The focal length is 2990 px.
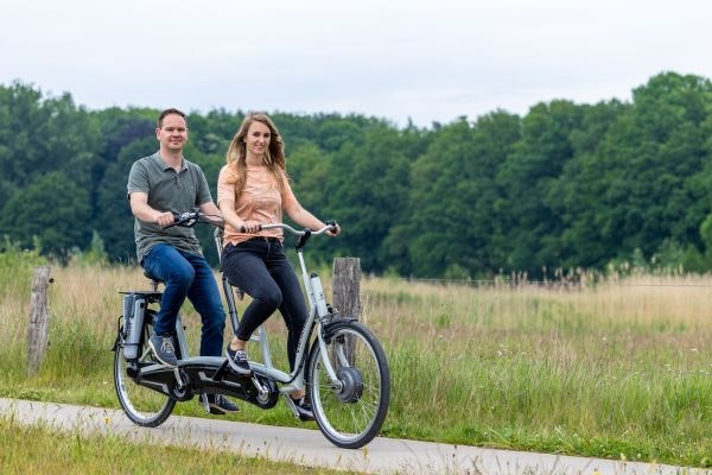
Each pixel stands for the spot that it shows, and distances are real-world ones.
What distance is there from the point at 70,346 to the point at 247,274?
347 inches

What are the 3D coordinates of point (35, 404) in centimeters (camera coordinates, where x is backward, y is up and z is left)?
(-2267, -126, 243)

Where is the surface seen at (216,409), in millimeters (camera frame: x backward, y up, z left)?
(-19344, -1108, 901)

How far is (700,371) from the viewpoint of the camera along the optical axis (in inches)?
837

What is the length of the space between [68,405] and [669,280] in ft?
84.8

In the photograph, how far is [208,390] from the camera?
18797 mm

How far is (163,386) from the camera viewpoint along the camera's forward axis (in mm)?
19469

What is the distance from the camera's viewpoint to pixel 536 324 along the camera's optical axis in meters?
37.3

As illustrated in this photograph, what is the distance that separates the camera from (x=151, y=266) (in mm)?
19203

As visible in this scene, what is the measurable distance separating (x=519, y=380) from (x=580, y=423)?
71.4 inches

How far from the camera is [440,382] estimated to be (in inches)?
802

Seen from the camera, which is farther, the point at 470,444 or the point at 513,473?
the point at 470,444

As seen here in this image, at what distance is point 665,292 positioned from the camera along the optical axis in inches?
1683

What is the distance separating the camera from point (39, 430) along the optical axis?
1812cm

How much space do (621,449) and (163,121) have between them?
406cm

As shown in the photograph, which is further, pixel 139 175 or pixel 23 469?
pixel 139 175

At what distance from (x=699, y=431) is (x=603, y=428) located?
811 mm

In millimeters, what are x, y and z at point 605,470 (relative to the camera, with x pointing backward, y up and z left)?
(-15828, -1232, -1320)

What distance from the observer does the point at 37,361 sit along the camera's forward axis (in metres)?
26.6

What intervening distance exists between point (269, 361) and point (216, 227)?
1.59m

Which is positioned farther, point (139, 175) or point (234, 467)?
point (139, 175)
